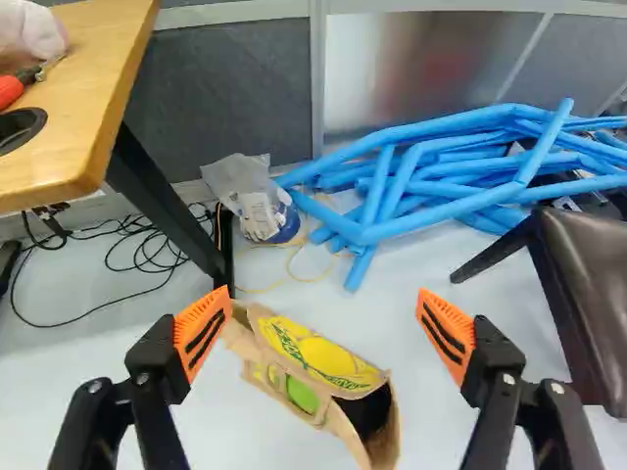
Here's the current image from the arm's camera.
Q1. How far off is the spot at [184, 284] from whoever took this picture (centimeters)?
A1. 89.7

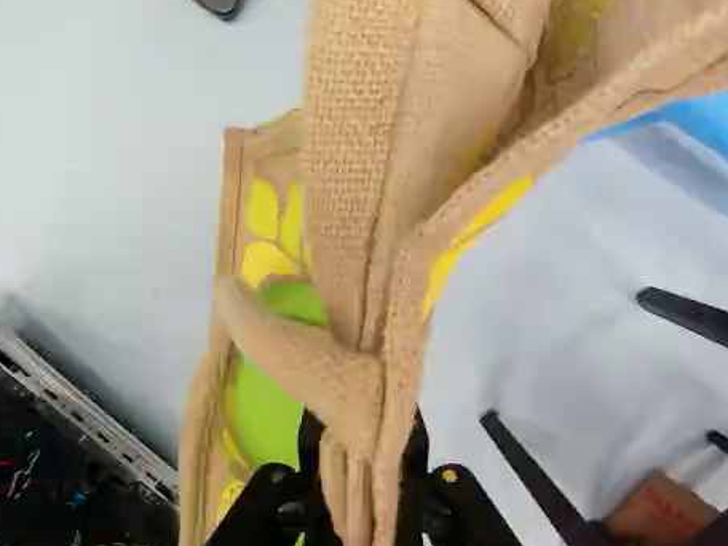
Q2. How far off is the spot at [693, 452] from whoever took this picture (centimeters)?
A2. 84.1

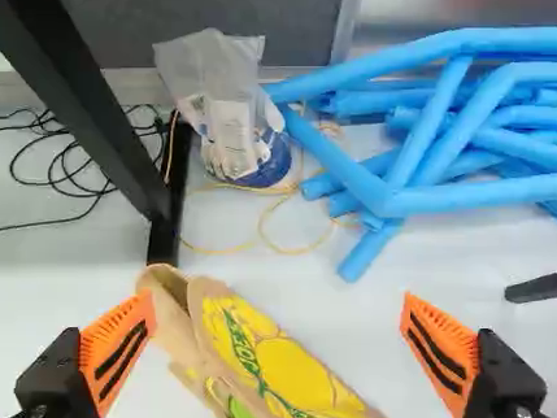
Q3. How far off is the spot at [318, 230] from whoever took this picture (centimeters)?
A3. 83.6

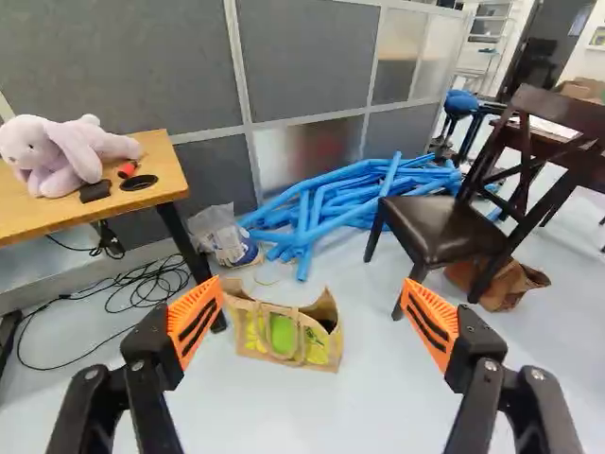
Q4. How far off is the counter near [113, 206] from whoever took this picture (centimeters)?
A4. 53.1

